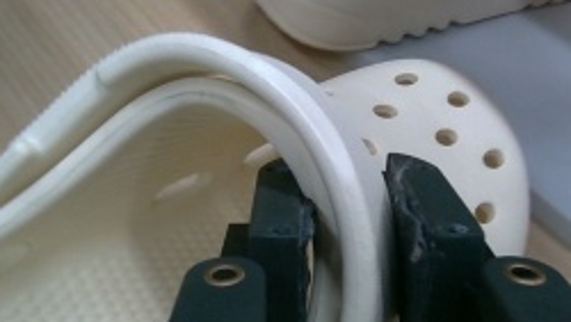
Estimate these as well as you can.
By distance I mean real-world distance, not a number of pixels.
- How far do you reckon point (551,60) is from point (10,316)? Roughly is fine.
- Just about 0.27 meters.
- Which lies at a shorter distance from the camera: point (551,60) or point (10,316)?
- The nearer one is point (10,316).
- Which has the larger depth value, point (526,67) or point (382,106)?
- Point (526,67) is further away.
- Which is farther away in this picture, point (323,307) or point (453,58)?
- Point (453,58) is the farther one.
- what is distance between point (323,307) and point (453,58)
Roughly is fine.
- I'd say 0.21 meters.
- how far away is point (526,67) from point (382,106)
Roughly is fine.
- My estimate is 0.13 meters.
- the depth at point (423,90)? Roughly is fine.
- Roughly 0.17 meters.
